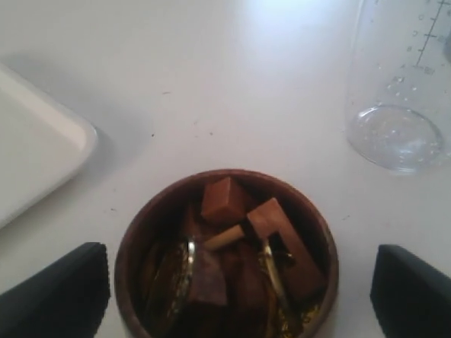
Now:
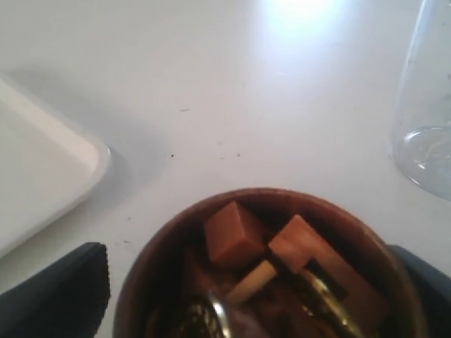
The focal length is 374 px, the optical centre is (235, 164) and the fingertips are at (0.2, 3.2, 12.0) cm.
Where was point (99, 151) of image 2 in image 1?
[86, 131]
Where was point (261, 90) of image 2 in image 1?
[237, 75]
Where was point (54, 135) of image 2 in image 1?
[46, 117]
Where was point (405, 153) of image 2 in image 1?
[355, 130]
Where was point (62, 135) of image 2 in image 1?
[53, 117]
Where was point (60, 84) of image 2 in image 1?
[51, 69]
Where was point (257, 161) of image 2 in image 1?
[228, 139]
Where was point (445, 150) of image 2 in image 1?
[390, 126]
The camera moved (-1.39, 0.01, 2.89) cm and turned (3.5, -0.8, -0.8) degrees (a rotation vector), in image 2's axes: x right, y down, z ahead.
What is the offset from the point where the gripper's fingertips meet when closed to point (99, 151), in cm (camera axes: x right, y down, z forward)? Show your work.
Same point in image 1: (86, 131)
Lens distortion: small
Without the rotation = (86, 131) rotated by (-3.5, 0.8, 0.8) degrees = (93, 152)
Shift in x = 93 - 99 = -6 px, too small to triangulate
Depth by eye ≈ 20.1 cm
Right of the camera = (x - centre x) × depth / focal length = (99 - 235) × 20.1 / 374 = -7.3 cm
Down from the camera = (y - centre y) × depth / focal length = (151 - 164) × 20.1 / 374 = -0.7 cm
Offset = (right, down, depth) - fingertips = (-7.3, -0.7, 20.1) - (0.2, 3.2, 12.0) = (-7.5, -3.9, 8.1) cm
Is that point where the fingertips would close? no
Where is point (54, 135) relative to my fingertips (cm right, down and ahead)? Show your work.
Same point in image 1: (46, 117)
Lens distortion: small
Without the rotation = (46, 117) rotated by (-3.5, 0.8, 0.8) degrees = (54, 138)
Shift in y = 138 - 135 = 3 px, too small to triangulate
Depth by eye ≈ 21.6 cm
Right of the camera ≈ -10.3 cm
Down from the camera ≈ -1.7 cm
Offset = (right, down, depth) - fingertips = (-10.3, -1.7, 21.6) - (0.2, 3.2, 12.0) = (-10.5, -4.9, 9.6) cm
Is that point where the fingertips would close? no
